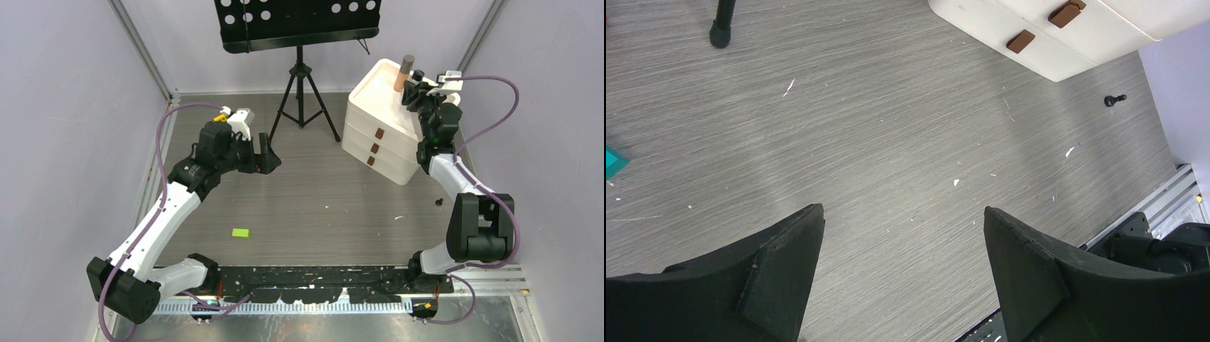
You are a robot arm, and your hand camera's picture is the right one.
Q1. Please verify whether the lens is less than 30 cm from the grey table at x=891, y=136.
A1. No

Q2. Please estimate how far the grey table at x=891, y=136 lies from the surface at x=1006, y=37.
A2. 22.3 cm

Q3. How far off is the surface at x=1083, y=266 from whoever took this picture?
A3. 7.0 cm

Q4. I need the actual distance from the surface at x=760, y=128 to the surface at x=1083, y=266, not the on-screen one.
A4. 33.6 cm

Q5. The surface at x=708, y=33 or the surface at x=1026, y=36, farther from camera?
A5. The surface at x=1026, y=36

Q6. distance camera the surface at x=980, y=223
A6. 43.4 cm

